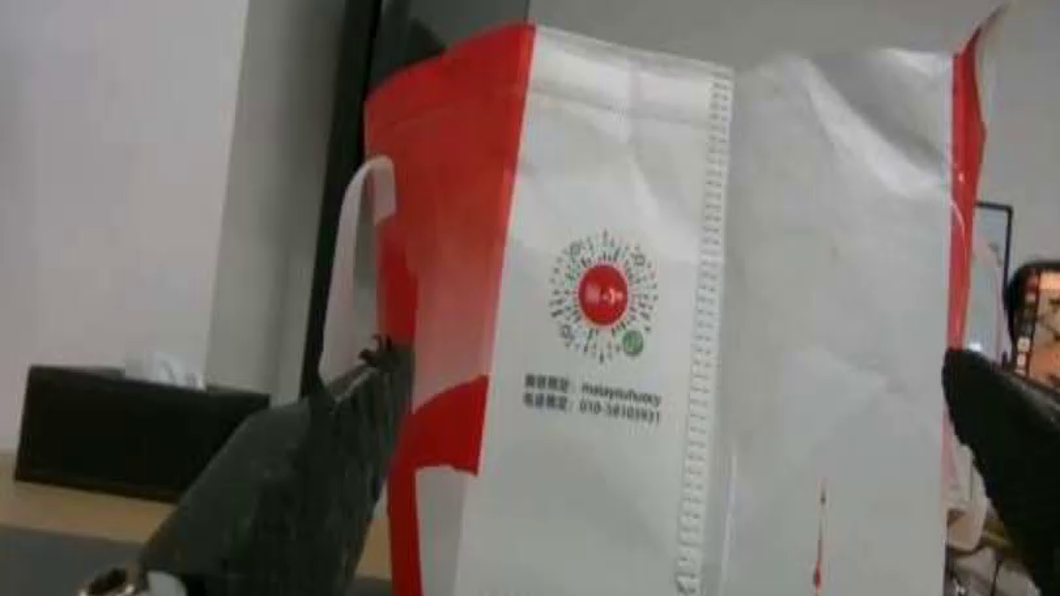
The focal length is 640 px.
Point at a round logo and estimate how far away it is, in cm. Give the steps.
Position in the image: (603, 293)
Endpoints: (551, 294), (657, 298)
Span in the image = sqrt((657 - 551)**2 + (298 - 294)**2) = 106 px
True span ~ 4.6 cm
Depth = focal length * true span / span in the image = 640 * 4.6 / 106 = 27.8 cm
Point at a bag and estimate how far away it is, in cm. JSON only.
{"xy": [681, 414], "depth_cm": 26.7}
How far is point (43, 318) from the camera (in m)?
0.82
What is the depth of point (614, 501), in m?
0.26
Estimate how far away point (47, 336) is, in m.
0.82
